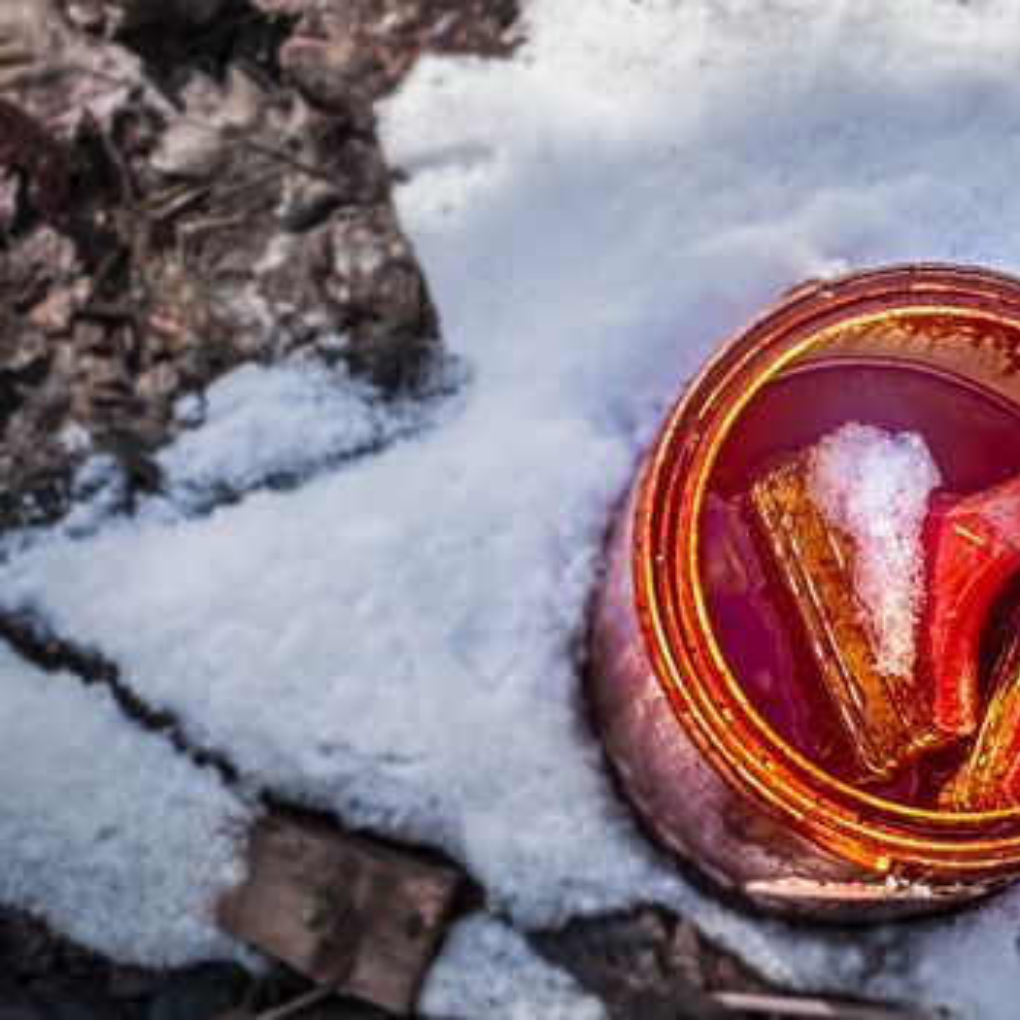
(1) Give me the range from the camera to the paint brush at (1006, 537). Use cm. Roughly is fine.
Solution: About 65 cm.
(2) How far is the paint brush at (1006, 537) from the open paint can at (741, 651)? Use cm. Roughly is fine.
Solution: About 10 cm.
